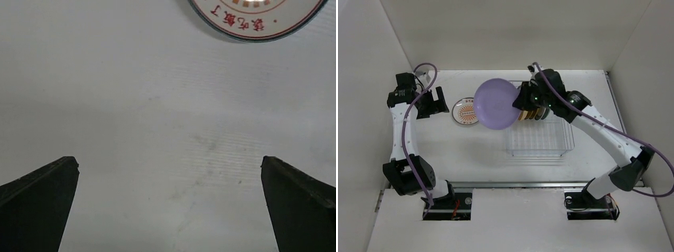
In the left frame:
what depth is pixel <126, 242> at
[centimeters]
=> Looks like 39.8 cm.
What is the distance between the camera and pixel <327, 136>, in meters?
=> 0.395 m from the camera.
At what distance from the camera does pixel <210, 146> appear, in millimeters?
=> Depth: 371 mm.
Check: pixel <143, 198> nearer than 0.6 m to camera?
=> Yes.
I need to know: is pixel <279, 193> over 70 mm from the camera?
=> Yes.
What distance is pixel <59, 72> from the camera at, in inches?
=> Approximately 12.6 in.
